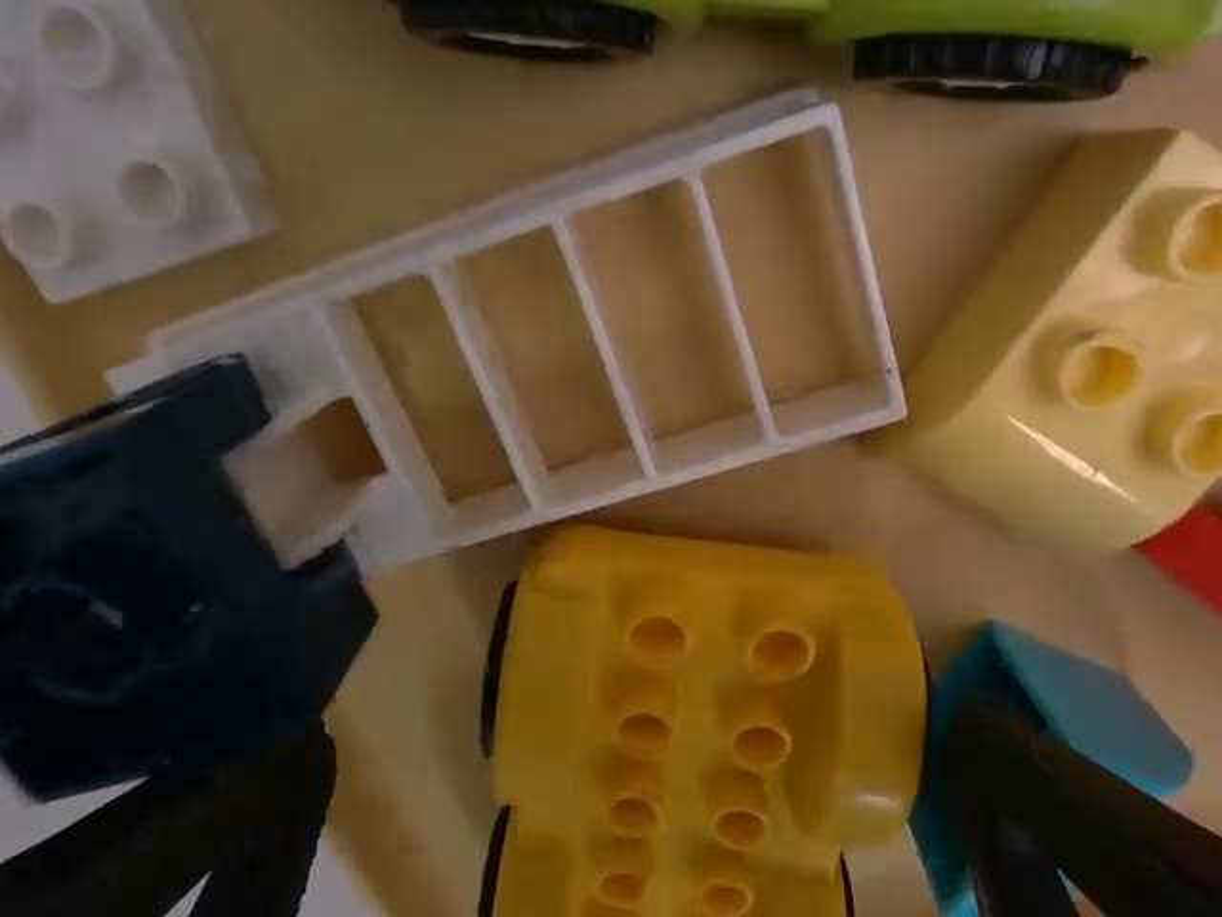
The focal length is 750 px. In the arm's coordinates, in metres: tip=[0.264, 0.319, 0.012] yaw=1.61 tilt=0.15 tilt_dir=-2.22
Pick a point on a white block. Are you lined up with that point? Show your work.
White block: at (115, 115)
Where the gripper would land: (636, 706)
Gap right in the picture ≈ -0.065 m
Gap up in the picture ≈ 0.075 m
Picture right, in the arm's axes = (cos(yaw), sin(yaw)) = (cos(1.61), sin(1.61)) = (-0.039, 0.999)
Picture up, in the arm's axes = (-sin(yaw), cos(yaw)) = (-0.999, -0.039)
Move = gap right × picture right + gap up × picture up = -0.065 × (-0.039, 0.999) + 0.075 × (-0.999, -0.039) = (-0.072, -0.068) m
Target = tip + move = (0.264, 0.319) + (-0.072, -0.068) = (0.192, 0.251) m
Distance to move = √((-0.072)² + (-0.068)²) = 0.099 m
Lined up (within 0.02 m)? 0.099 ≥ 0.02, so no
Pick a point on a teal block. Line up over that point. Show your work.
Teal block: at (1089, 707)
Where the gripper would land: (636, 706)
Gap right in the picture ≈ 0.066 m
Gap up in the picture ≈ -0.007 m
Picture right, in the arm's axes = (cos(yaw), sin(yaw)) = (cos(1.61), sin(1.61)) = (-0.039, 0.999)
Picture up, in the arm's axes = (-sin(yaw), cos(yaw)) = (-0.999, -0.039)
Move = gap right × picture right + gap up × picture up = 0.066 × (-0.039, 0.999) + (-0.007) × (-0.999, -0.039) = (0.004, 0.066) m
Target = tip + move = (0.264, 0.319) + (0.004, 0.066) = (0.268, 0.385) m
Distance to move = √(0.004² + 0.066²) = 0.066 m
Already lined up (within 0.02 m)? 0.066 ≥ 0.02, so no
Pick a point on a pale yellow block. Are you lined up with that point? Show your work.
Pale yellow block: at (1022, 363)
Where the gripper would land: (636, 706)
Gap right in the picture ≈ 0.044 m
Gap up in the picture ≈ 0.046 m
Picture right, in the arm's axes = (cos(yaw), sin(yaw)) = (cos(1.61), sin(1.61)) = (-0.039, 0.999)
Picture up, in the arm's axes = (-sin(yaw), cos(yaw)) = (-0.999, -0.039)
Move = gap right × picture right + gap up × picture up = 0.044 × (-0.039, 0.999) + 0.046 × (-0.999, -0.039) = (-0.048, 0.042) m
Target = tip + move = (0.264, 0.319) + (-0.048, 0.042) = (0.216, 0.361) m
Distance to move = √((-0.048)² + 0.042²) = 0.064 m
Lined up (within 0.02 m)? 0.064 ≥ 0.02, so no
